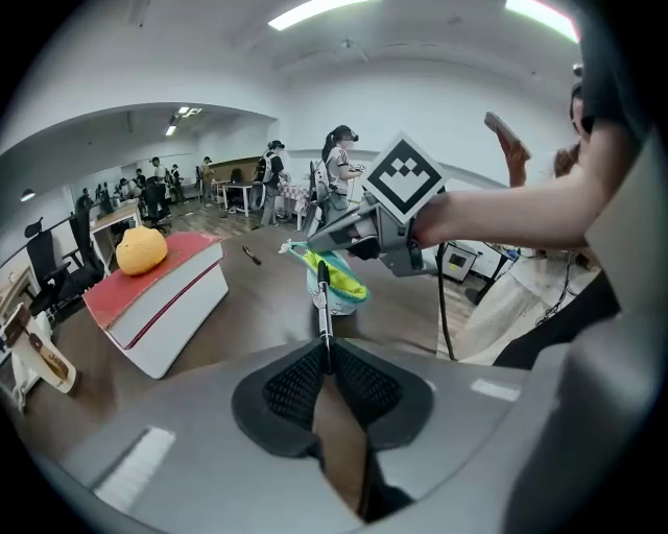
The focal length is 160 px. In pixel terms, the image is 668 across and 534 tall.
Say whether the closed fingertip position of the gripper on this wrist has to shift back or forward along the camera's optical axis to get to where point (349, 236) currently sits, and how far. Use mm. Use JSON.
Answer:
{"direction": "forward", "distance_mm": 82}

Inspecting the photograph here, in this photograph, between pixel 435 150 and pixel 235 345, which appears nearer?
pixel 235 345

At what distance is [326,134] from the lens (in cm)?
228.7

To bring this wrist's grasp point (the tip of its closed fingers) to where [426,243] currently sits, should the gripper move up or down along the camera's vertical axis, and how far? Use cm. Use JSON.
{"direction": "up", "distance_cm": 7.9}

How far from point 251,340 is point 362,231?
26.8cm

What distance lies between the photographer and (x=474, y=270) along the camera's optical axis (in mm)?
2116

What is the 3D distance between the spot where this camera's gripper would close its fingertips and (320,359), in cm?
2.2

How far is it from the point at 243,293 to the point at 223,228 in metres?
3.196

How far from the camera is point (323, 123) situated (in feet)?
7.252

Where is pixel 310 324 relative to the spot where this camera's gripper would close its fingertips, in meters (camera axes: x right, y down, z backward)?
(-0.047, 0.068, -0.194)

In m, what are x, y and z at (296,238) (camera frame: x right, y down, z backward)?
(-0.143, -0.116, -0.670)

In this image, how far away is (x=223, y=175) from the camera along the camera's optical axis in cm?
393.3

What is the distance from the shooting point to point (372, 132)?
196.3cm

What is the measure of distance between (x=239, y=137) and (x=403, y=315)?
5.164 metres

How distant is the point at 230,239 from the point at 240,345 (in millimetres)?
522

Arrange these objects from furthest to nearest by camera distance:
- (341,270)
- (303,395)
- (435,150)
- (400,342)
1. (435,150)
2. (400,342)
3. (341,270)
4. (303,395)

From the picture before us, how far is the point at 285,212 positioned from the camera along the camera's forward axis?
3279mm

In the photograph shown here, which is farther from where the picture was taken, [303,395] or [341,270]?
[341,270]

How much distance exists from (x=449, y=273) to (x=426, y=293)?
6.745 feet

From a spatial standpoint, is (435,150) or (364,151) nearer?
(435,150)

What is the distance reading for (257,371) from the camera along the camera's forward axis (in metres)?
0.063

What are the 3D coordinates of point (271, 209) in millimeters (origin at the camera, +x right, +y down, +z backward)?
(-1110, -1073, -2824)

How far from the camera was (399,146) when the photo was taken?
11.6 cm

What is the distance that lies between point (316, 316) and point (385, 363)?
265 millimetres

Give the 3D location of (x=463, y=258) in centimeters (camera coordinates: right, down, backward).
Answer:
(179.0, -9.0, -172.5)

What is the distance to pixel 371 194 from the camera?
0.535ft

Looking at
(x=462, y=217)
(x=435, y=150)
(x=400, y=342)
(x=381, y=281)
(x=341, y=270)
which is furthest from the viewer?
(x=435, y=150)
